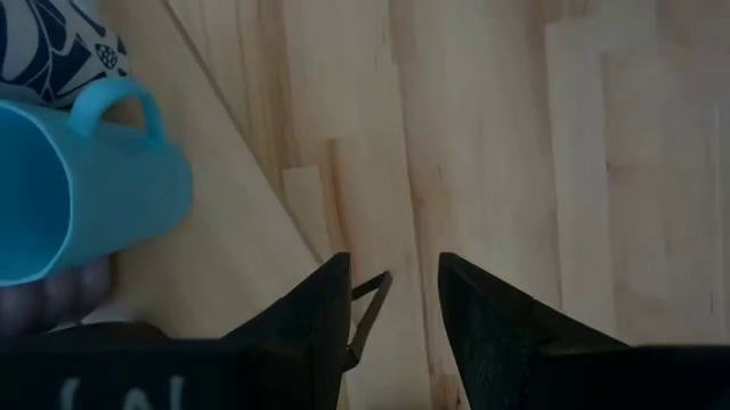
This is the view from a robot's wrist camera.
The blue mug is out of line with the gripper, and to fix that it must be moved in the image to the right.
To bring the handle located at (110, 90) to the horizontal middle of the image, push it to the right.
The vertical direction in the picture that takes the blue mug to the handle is up.
